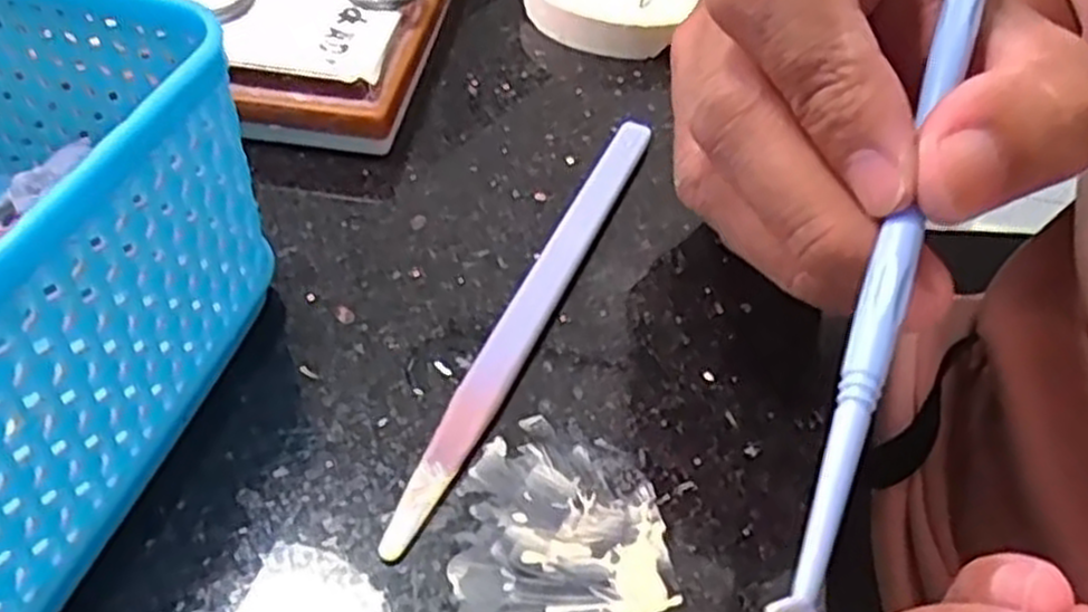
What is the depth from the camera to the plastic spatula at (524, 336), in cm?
20.3
